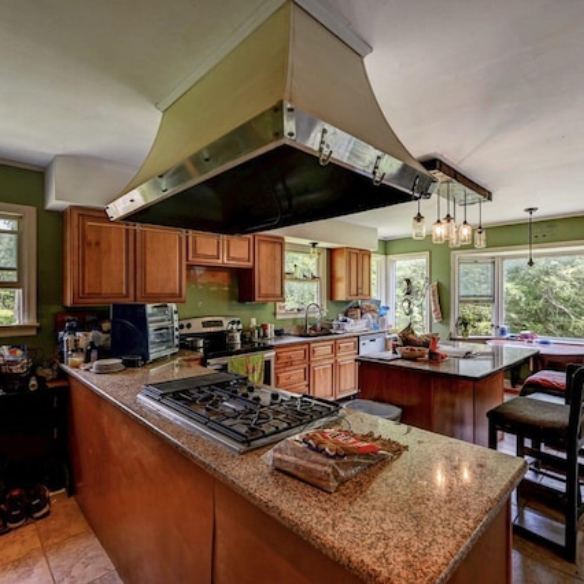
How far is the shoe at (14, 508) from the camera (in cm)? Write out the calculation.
Edge pixels: (14, 488), (16, 528)
Real span across the view ~ 25.5 cm
Span in the image = sqrt((16 - 14)**2 + (528 - 488)**2) = 40 px
Focal length ~ 360 px
Distance from the camera = focal length * real span / span in the image = 360 * 25.5 / 40 = 229.5 cm
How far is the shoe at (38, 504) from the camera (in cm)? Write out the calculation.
Edge pixels: (38, 484), (38, 520)
Real span across the view ~ 23.8 cm
Span in the image = 520 - 484 = 36 px
Distance from the camera = focal length * real span / span in the image = 360 * 23.8 / 36 = 238.0 cm
